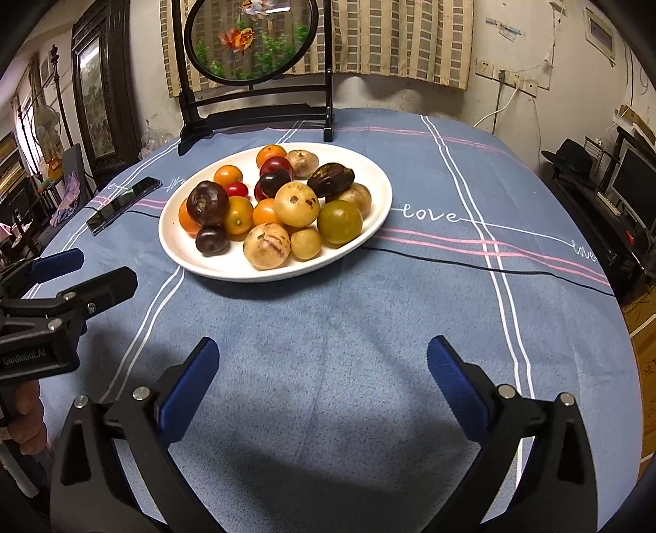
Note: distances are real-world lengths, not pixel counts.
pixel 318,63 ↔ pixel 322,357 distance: 1053 mm.
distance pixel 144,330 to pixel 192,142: 505 mm.
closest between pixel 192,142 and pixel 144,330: Pixel 144,330.
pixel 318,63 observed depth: 757 mm.
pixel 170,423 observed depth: 54 mm.
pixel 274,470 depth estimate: 109 mm.
